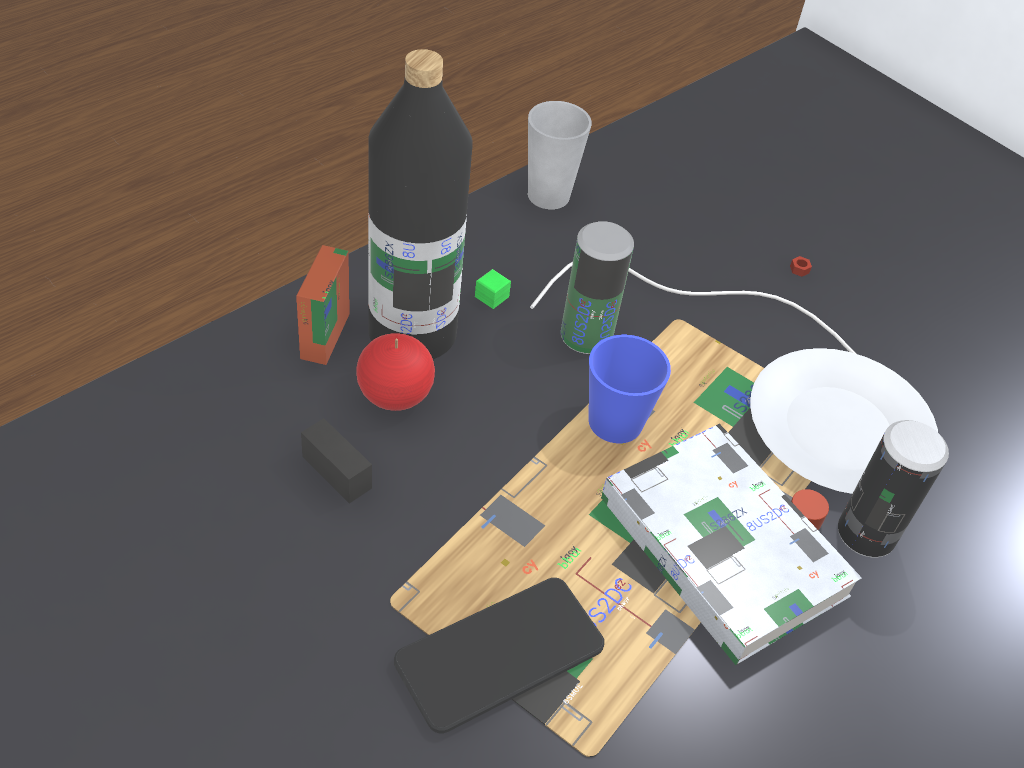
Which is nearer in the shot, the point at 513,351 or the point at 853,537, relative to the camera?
the point at 853,537

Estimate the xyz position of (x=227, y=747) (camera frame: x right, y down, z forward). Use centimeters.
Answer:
(-21.1, 26.9, 87.1)

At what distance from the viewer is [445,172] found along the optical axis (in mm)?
974

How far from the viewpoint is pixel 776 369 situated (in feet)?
3.791

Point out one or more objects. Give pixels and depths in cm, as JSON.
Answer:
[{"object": "phone", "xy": [497, 654], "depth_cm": 93.1}, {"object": "box", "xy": [323, 304], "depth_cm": 106.6}]

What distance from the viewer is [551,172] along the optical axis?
1.266m

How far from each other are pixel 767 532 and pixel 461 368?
1.089ft

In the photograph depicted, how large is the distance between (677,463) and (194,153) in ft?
4.956

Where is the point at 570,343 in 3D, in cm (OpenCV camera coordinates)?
(5.8, -4.0, 116.4)

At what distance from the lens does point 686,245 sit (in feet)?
4.241

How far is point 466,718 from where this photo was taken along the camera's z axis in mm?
894

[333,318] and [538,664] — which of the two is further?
[333,318]

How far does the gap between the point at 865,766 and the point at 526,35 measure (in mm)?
2042

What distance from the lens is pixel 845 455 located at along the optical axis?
1107 mm

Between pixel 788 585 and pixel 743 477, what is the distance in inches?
4.42

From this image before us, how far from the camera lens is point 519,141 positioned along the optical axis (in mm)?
2371

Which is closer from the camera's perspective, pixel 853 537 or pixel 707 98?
pixel 853 537

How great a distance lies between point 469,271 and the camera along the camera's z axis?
1233 millimetres
